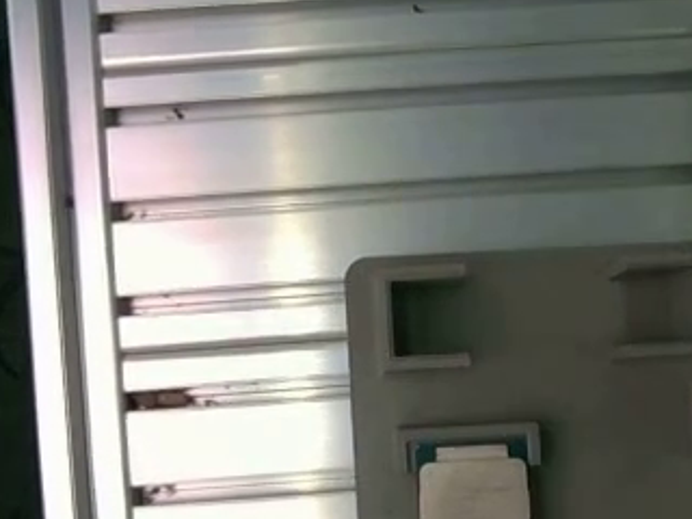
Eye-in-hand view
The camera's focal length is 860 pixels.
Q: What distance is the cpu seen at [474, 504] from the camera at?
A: 325 mm
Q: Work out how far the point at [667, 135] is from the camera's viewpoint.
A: 356 mm
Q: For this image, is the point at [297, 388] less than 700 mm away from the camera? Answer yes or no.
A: yes
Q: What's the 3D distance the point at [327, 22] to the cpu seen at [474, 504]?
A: 208 mm
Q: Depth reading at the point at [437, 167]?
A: 363 mm
